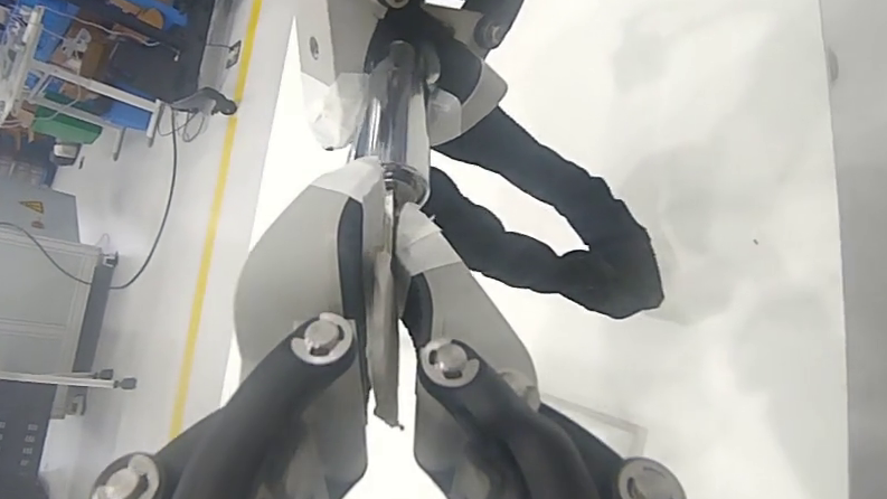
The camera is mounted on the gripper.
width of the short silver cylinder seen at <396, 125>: 1.7 cm
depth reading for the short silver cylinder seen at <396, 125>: 13.7 cm
